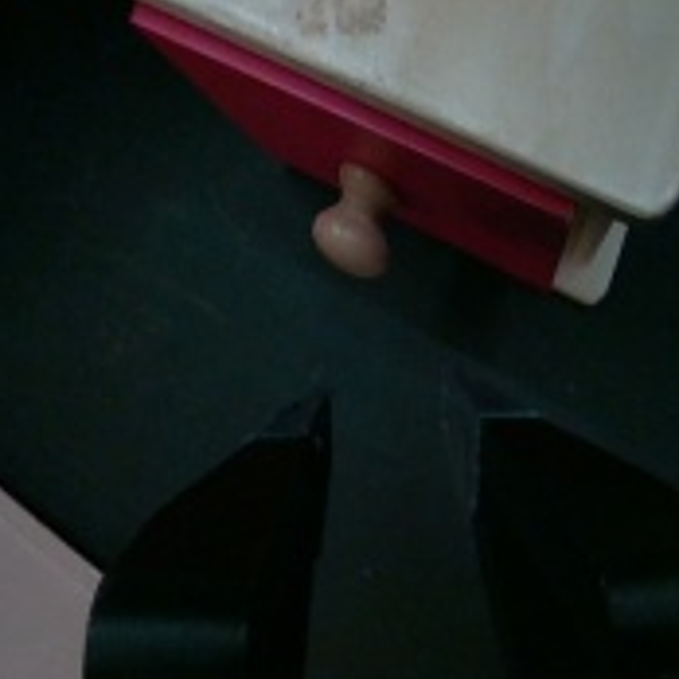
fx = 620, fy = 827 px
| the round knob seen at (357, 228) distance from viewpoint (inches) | 6.9 |
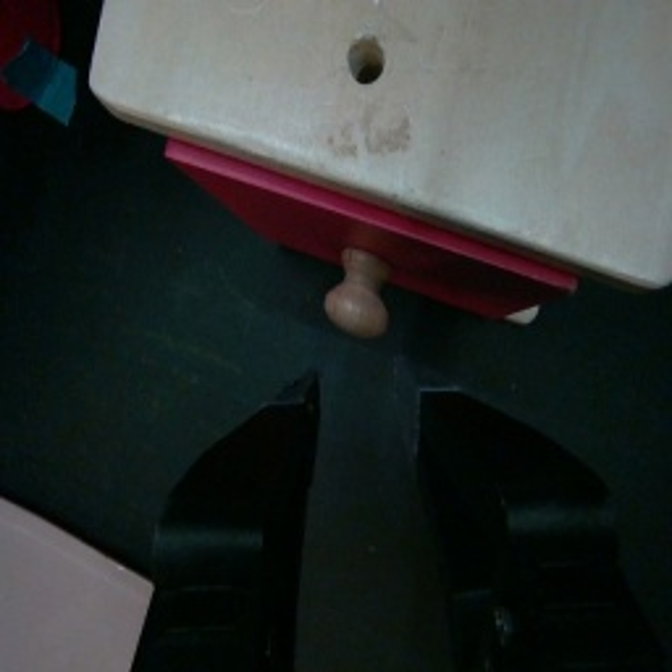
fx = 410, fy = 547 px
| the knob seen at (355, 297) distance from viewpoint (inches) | 5.7 |
